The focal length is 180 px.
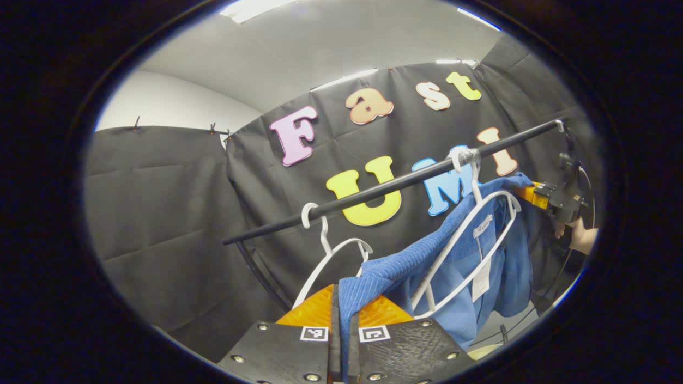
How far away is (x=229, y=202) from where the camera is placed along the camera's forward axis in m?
0.858

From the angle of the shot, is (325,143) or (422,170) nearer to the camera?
(422,170)

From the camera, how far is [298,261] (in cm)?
86.4

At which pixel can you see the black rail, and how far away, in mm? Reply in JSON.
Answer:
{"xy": [397, 183], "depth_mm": 241}

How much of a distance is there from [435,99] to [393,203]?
2.510ft

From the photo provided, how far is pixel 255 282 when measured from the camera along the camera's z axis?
0.722 meters

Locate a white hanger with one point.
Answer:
(473, 234)

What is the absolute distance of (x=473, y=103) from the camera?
74.5 centimetres

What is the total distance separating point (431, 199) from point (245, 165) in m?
1.075

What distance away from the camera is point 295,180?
902 millimetres

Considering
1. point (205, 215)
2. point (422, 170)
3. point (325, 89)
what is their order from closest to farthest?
point (422, 170) → point (205, 215) → point (325, 89)

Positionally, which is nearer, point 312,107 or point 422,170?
point 422,170

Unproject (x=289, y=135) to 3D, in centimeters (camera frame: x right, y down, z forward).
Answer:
(-29.7, -36.7, 91.3)

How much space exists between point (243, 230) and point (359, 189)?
68.4 cm

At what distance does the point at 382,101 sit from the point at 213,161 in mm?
1107

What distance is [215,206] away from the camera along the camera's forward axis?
0.766 m

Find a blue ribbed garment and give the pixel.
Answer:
(457, 257)

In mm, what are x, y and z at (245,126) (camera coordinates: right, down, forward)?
(-648, -504, 974)

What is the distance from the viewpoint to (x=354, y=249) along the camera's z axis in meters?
0.790

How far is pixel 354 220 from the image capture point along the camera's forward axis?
0.823 meters
